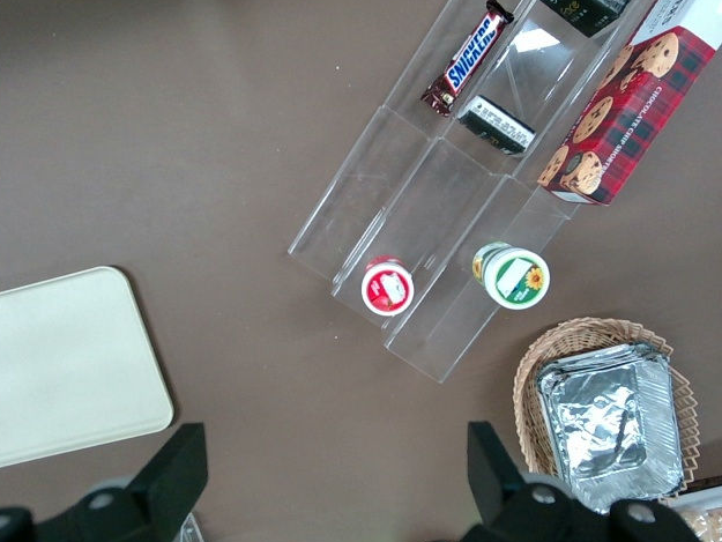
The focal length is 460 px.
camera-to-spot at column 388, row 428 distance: 66.1 cm
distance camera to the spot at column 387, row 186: 60.2 cm
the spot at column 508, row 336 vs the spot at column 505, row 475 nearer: the spot at column 505, row 475
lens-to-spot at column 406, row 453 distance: 66.7 cm
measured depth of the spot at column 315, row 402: 65.8 cm
